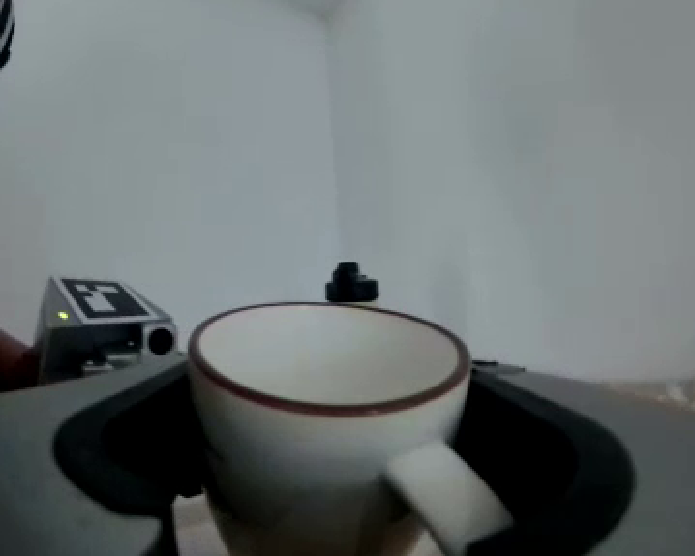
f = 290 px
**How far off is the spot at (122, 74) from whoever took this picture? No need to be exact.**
17 in

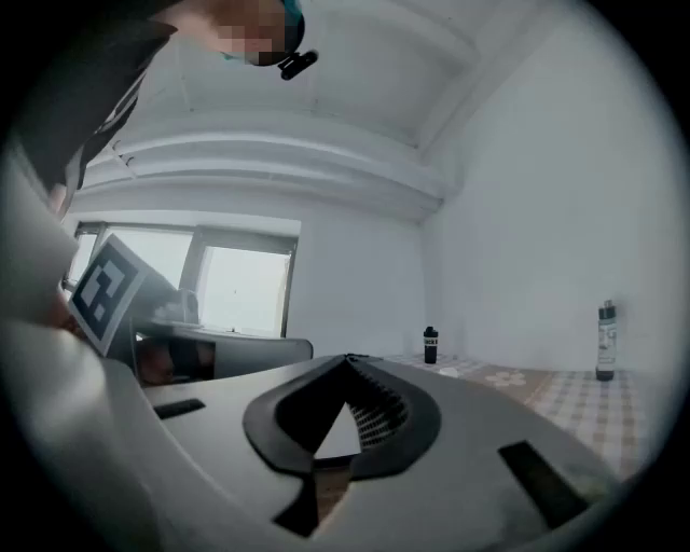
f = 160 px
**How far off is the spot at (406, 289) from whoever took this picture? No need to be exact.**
50 in

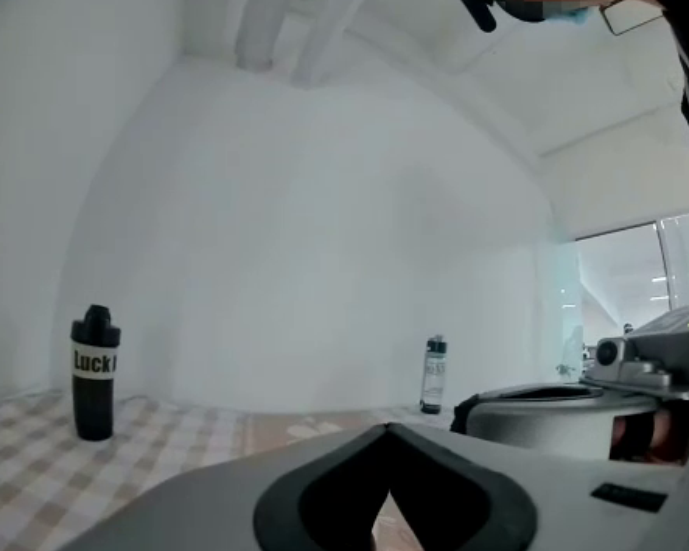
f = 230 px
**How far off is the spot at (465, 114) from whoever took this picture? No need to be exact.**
52 in

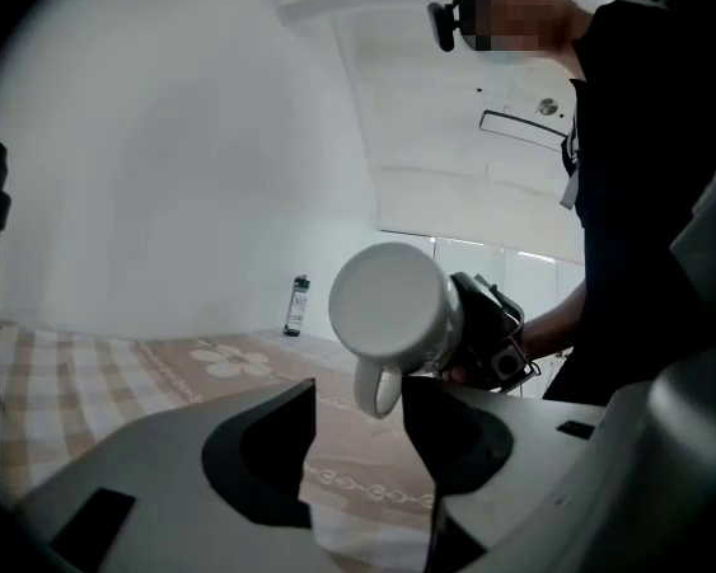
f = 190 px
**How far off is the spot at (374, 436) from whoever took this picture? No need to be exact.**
9 in

